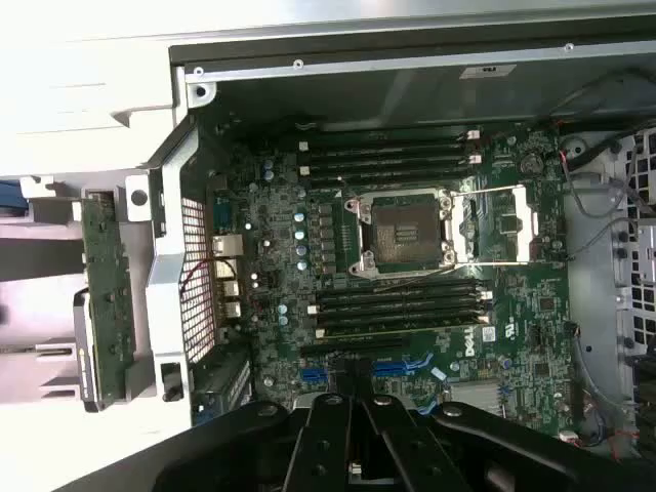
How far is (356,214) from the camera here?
1.150 ft

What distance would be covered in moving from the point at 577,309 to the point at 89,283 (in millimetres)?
414

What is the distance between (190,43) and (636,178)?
375 millimetres

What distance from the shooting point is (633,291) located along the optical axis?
0.364m

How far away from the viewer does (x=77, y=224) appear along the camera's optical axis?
362 millimetres

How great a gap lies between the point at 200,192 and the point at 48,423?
0.272 metres

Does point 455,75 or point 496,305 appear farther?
point 496,305

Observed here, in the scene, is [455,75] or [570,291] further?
[570,291]

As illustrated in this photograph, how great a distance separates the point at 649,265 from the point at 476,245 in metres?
0.122

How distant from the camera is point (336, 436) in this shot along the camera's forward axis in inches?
3.44

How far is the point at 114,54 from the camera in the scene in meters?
0.198

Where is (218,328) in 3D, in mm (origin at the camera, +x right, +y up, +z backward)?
(-86, -62, -322)

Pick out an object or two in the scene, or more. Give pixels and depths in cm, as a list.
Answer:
- motherboard (411, 267): 35.3 cm
- gpu (107, 298): 30.5 cm

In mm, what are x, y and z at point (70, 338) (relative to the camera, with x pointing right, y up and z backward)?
(-230, -79, -358)

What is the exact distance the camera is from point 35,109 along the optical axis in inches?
14.36

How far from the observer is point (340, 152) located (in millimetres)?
349

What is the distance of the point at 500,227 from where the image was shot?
1.165 ft

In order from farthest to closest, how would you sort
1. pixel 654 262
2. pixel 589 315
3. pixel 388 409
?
pixel 589 315 > pixel 654 262 > pixel 388 409
